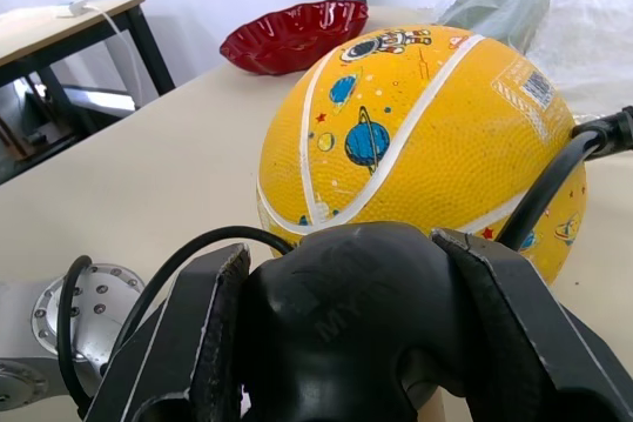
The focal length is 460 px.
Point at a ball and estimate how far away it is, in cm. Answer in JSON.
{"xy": [424, 126], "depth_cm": 20.2}
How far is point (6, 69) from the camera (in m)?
1.21
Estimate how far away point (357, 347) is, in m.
0.07
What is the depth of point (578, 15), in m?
0.50
